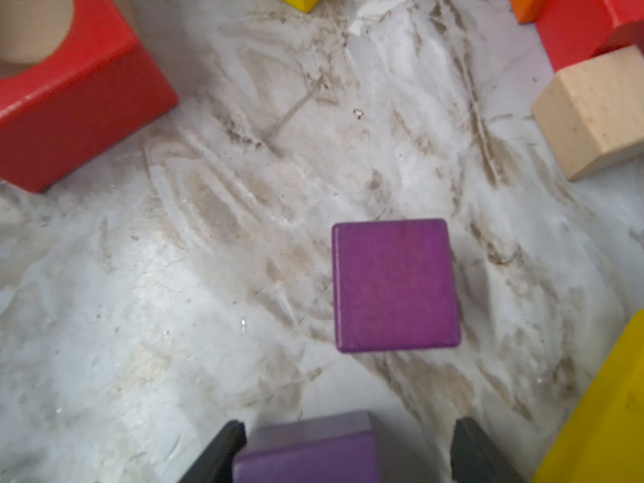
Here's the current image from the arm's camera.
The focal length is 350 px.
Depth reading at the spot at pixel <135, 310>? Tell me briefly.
11.5 cm.
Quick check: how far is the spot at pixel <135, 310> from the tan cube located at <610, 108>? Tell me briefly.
Estimated: 15.8 cm.
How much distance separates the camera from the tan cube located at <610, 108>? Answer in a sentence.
The depth is 9.9 cm.
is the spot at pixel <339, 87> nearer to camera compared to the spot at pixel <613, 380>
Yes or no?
No
